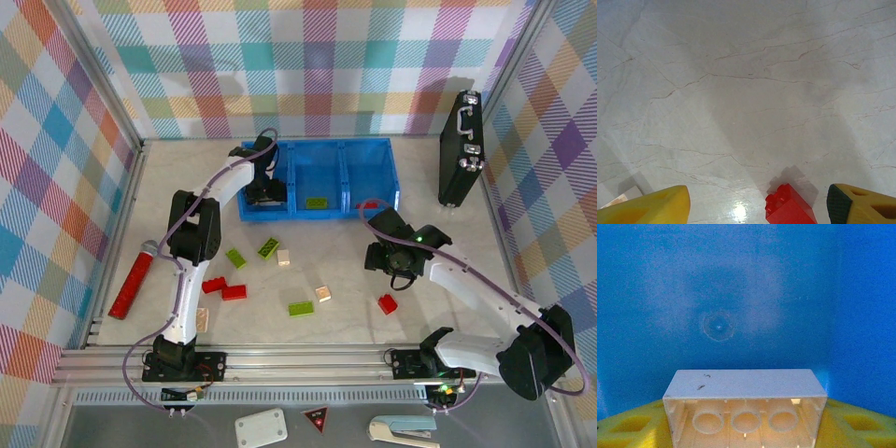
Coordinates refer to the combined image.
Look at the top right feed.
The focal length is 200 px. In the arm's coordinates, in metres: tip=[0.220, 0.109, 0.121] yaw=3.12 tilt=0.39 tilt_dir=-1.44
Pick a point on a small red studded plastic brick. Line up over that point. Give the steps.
Small red studded plastic brick: at (791, 217)
Where the gripper would land: (764, 146)
Error right in the image: about 0.024 m
Error up in the image: about -0.058 m
Image right, in the arm's axes = (cos(yaw), sin(yaw)) = (cos(3.12), sin(3.12)) = (-1.000, 0.022)
Image up, in the arm's axes = (-sin(yaw), cos(yaw)) = (-0.022, -1.000)
Move = error right * image right + error up * image up = 0.024 * (-1.000, 0.022) + (-0.058) * (-0.022, -1.000) = (-0.023, 0.059) m
Target = tip + move = (0.220, 0.109) + (-0.023, 0.059) = (0.197, 0.168) m
Length of the move = sqrt((-0.023)^2 + 0.059^2) = 0.063 m
Already lined up (within 0.02 m)? 0.063 >= 0.02, so no
